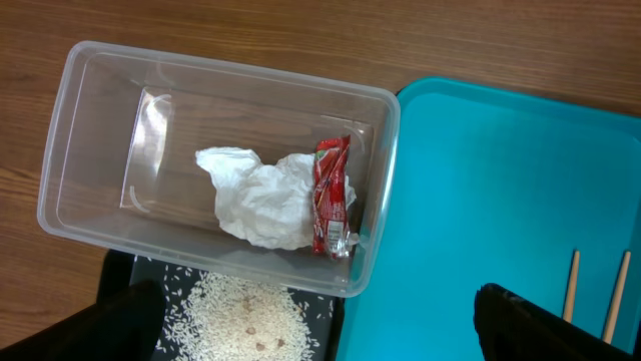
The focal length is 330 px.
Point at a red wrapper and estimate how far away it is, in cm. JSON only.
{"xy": [333, 149], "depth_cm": 36.0}
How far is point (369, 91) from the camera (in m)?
0.29
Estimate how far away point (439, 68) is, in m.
0.38
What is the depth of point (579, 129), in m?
0.36
